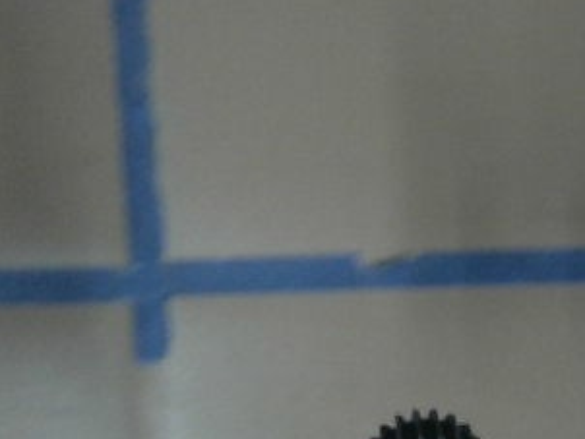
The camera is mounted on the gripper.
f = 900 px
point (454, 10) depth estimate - 9.1 inches
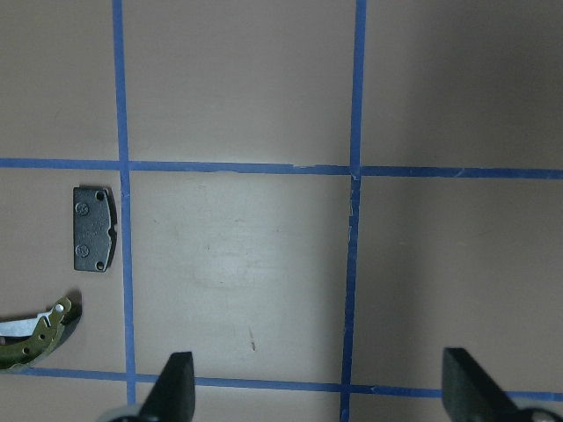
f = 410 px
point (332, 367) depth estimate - 17.5 inches
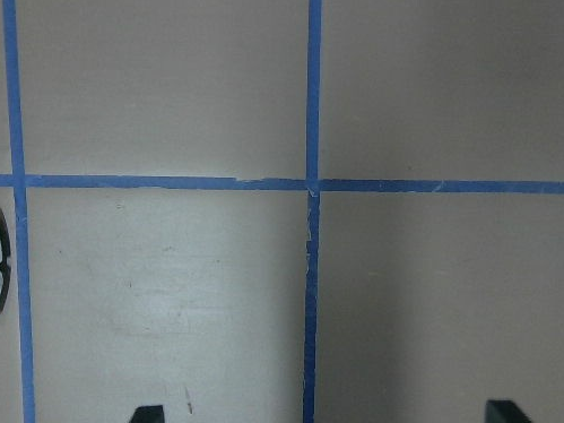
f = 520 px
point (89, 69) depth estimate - 16.5 inches
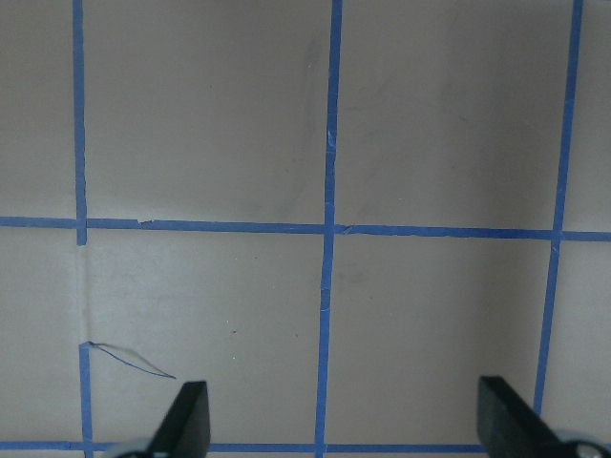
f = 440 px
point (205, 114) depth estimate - 16.8 inches
